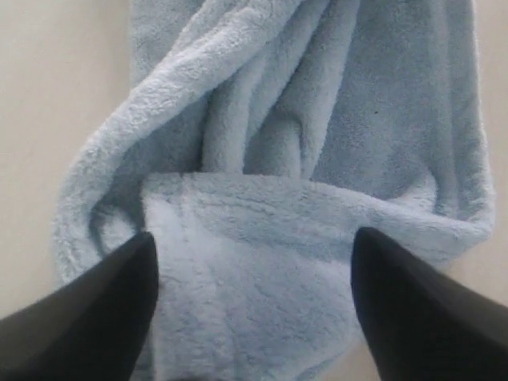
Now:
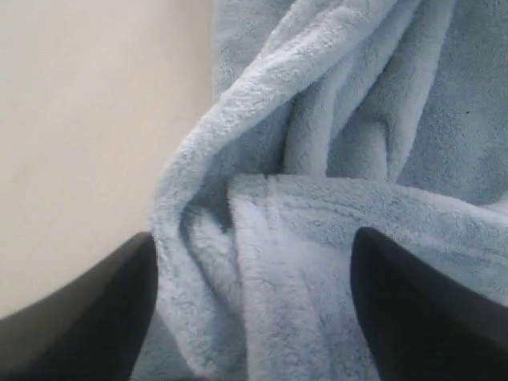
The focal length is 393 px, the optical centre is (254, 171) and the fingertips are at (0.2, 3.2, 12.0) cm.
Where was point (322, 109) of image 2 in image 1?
[236, 107]
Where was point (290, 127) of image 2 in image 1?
[207, 125]
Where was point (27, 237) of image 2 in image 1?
out of view
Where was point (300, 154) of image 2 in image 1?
[216, 152]
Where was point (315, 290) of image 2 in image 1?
[223, 285]
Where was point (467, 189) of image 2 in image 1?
[377, 184]
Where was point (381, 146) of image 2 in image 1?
[295, 144]
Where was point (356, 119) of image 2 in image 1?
[273, 118]
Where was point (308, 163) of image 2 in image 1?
[224, 160]
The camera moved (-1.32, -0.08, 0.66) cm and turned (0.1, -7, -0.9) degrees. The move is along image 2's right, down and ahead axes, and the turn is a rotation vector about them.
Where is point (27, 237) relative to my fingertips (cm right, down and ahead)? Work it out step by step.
Same point in image 1: out of view, so can't triangulate
Estimated depth ≈ 21.5 cm
Right of the camera = (x - centre x) * depth / focal length = (27 - 254) * 21.5 / 393 = -12.4 cm
Down from the camera = (y - centre y) * depth / focal length = (237 - 171) * 21.5 / 393 = 3.6 cm
From the fingertips = (right, down, depth) - fingertips = (-12.4, 3.6, 21.5) - (0.2, 3.2, 12.0) = (-12.6, 0.4, 9.5) cm
Between the fingers? no
